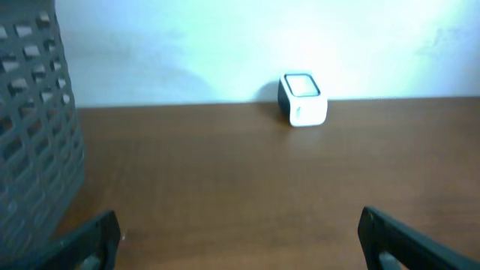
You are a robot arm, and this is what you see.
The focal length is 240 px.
range to the dark grey perforated basket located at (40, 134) from gripper tips: 27.5 cm
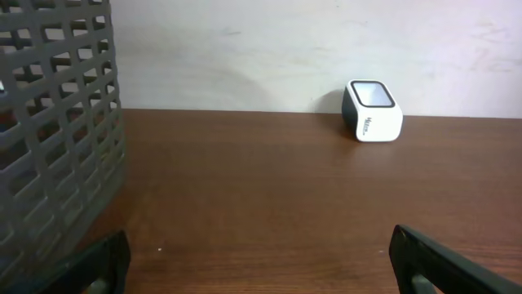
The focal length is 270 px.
range to the dark grey perforated basket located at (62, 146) from gripper tips: 23.2 cm
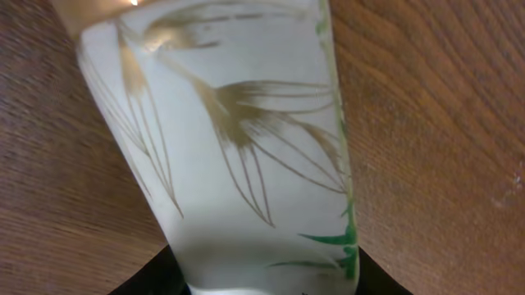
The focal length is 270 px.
range to the tan cap from gripper tips: 9.0 cm
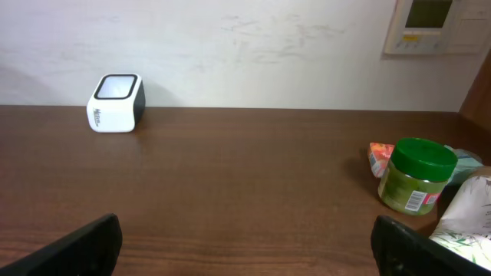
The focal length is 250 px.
range to the green-lidded jar from gripper tips: 28.1 cm
